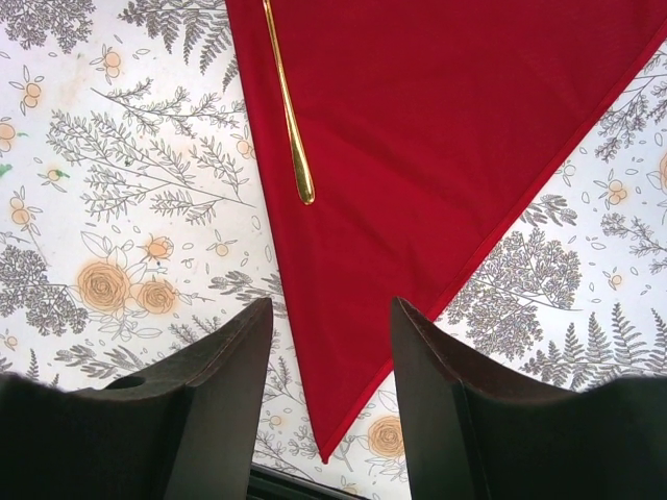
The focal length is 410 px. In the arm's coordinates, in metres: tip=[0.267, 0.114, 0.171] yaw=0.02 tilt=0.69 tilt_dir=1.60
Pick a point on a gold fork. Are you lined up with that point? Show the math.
Gold fork: at (304, 179)
Where the gripper would land if lowered vertically: (334, 242)
Offset right in the picture ≈ -0.021 m
Offset up in the picture ≈ 0.046 m
Picture right, in the arm's axes = (cos(yaw), sin(yaw)) = (cos(0.02), sin(0.02)) = (1.000, 0.020)
Picture up, in the arm's axes = (-sin(yaw), cos(yaw)) = (-0.020, 1.000)
Move = offset right * picture right + offset up * picture up = -0.021 * (1.000, 0.020) + 0.046 * (-0.020, 1.000) = (-0.022, 0.046) m
Target = tip + move = (0.267, 0.114) + (-0.022, 0.046) = (0.245, 0.160) m
Length of the move = sqrt((-0.022)^2 + 0.046^2) = 0.051 m
Lined up (within 0.02 m)? 0.051 >= 0.02, so no
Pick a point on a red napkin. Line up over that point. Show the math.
Red napkin: at (441, 108)
Where the gripper would land if lowered vertically: (334, 242)
Offset right in the picture ≈ 0.074 m
Offset up in the picture ≈ 0.096 m
Picture right, in the arm's axes = (cos(yaw), sin(yaw)) = (cos(0.02), sin(0.02)) = (1.000, 0.020)
Picture up, in the arm's axes = (-sin(yaw), cos(yaw)) = (-0.020, 1.000)
Move = offset right * picture right + offset up * picture up = 0.074 * (1.000, 0.020) + 0.096 * (-0.020, 1.000) = (0.072, 0.097) m
Target = tip + move = (0.267, 0.114) + (0.072, 0.097) = (0.339, 0.211) m
Length of the move = sqrt(0.072^2 + 0.097^2) = 0.121 m
Lined up before the move (within 0.02 m)? 0.121 >= 0.02, so no
